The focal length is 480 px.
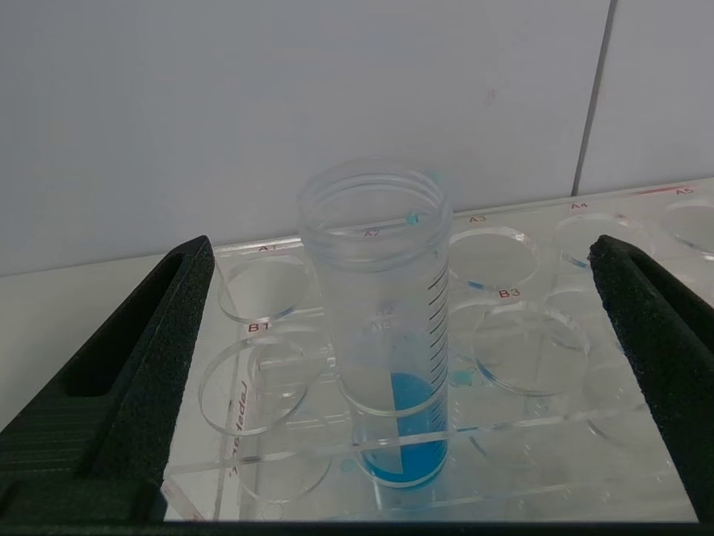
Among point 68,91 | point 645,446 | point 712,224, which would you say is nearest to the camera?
point 645,446

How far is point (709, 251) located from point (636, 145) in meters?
0.070

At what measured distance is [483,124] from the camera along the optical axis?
0.255m

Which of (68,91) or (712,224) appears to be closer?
(68,91)

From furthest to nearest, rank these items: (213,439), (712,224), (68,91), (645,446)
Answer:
1. (712,224)
2. (68,91)
3. (213,439)
4. (645,446)

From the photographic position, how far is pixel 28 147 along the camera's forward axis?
24.4 cm

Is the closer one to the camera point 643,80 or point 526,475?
point 526,475

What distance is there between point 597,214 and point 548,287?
0.074 metres

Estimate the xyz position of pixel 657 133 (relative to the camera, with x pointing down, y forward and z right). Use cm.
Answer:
(-7.6, 26.6, 17.0)

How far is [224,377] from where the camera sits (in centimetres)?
22.6

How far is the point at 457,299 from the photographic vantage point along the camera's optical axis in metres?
0.236

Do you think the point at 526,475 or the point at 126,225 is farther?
the point at 126,225

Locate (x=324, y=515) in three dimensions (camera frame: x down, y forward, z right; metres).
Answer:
(0.089, 0.173, -0.012)

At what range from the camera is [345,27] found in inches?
8.51

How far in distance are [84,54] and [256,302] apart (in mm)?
141

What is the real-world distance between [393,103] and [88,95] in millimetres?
147

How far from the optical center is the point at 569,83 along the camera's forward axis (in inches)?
9.55

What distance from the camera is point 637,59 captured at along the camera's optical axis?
237mm

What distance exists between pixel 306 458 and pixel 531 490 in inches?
3.28

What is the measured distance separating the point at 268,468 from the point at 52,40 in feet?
0.675

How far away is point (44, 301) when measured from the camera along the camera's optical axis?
28.3 centimetres

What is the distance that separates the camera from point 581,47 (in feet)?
0.756

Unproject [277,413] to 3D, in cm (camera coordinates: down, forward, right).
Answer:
(6.2, 20.4, -3.4)
